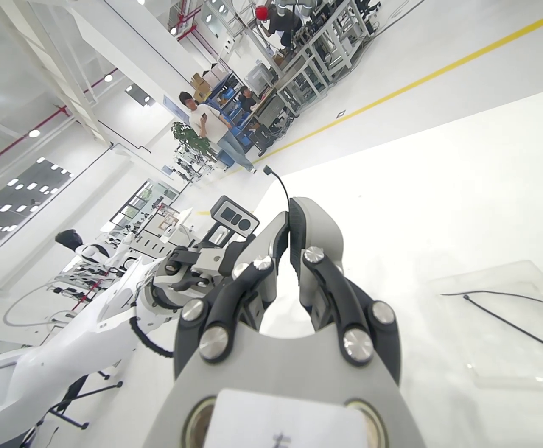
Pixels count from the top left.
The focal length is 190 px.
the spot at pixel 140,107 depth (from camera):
543.0 cm
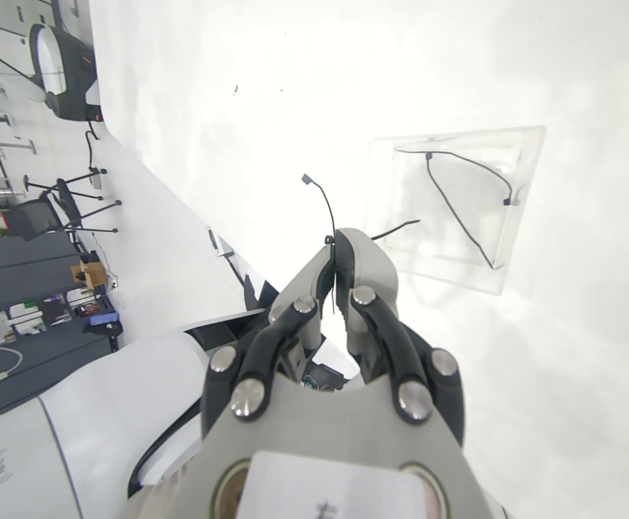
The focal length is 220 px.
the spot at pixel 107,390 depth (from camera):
36.3 cm
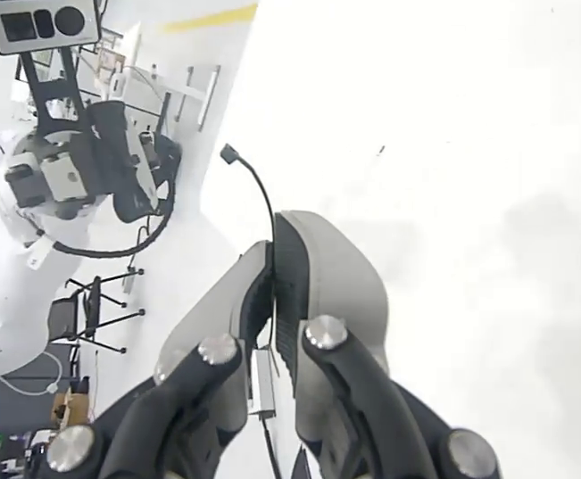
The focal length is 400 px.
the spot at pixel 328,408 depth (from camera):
8.6 cm
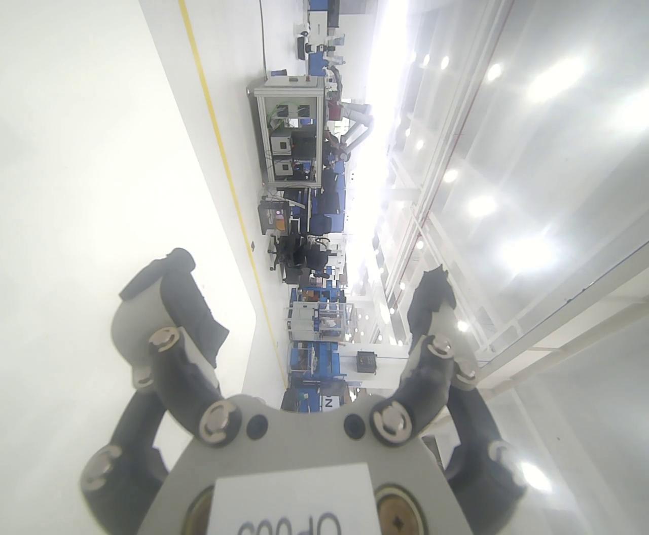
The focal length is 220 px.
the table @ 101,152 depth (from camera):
27.3 cm
